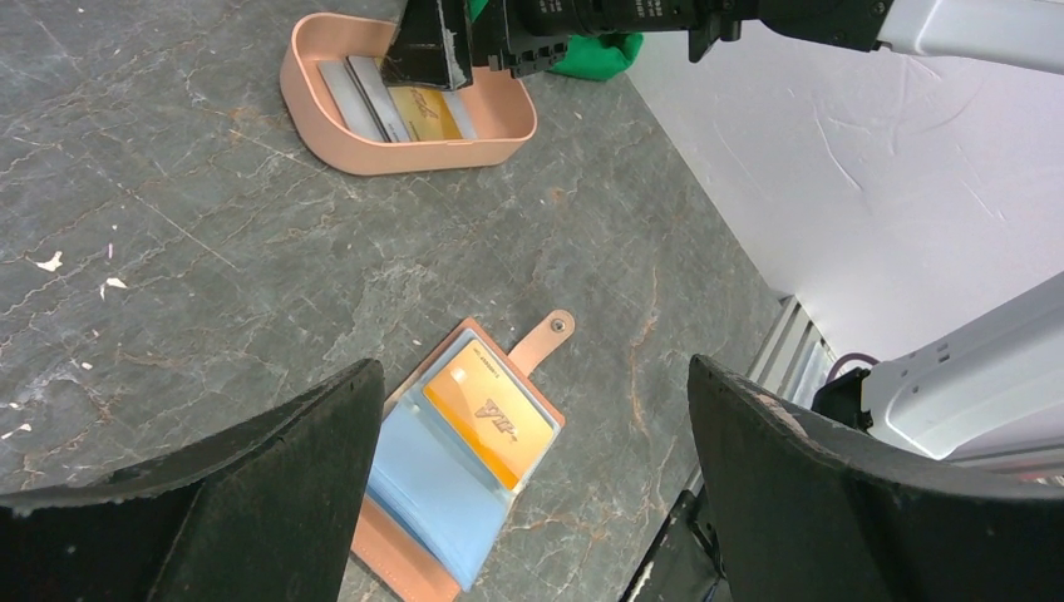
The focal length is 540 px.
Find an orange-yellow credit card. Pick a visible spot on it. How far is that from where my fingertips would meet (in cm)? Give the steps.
Where the fingertips would meet: pixel (533, 370), depth ~ 14.9 cm
Orange-yellow credit card: pixel (478, 400), depth ~ 34.4 cm
Forward = object depth - fingertip depth = 34.4 - 14.9 = 19.5 cm
Right of the fingertips ~ -3.7 cm
Down from the fingertips ~ 4.3 cm
Distance = sqrt(forward**2 + right**2 + down**2) = sqrt(19.5**2 + (-3.7)**2 + 4.3**2) = 20.3 cm
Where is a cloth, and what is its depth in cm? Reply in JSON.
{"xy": [600, 57], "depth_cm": 58.5}
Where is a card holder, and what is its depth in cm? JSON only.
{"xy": [419, 546], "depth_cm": 27.9}
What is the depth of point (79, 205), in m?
0.263
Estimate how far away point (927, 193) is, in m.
0.587
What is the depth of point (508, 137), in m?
0.462
